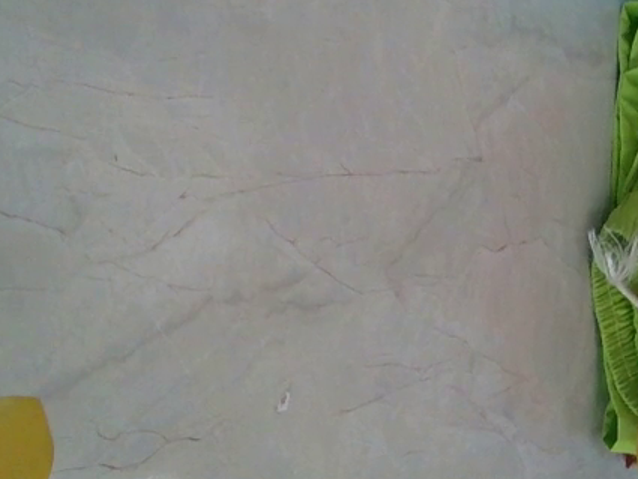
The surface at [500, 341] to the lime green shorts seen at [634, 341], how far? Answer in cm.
14.3

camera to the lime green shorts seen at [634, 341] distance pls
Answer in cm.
40.8

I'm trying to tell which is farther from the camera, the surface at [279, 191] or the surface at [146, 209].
surface at [279, 191]

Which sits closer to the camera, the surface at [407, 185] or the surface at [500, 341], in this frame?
surface at [407, 185]

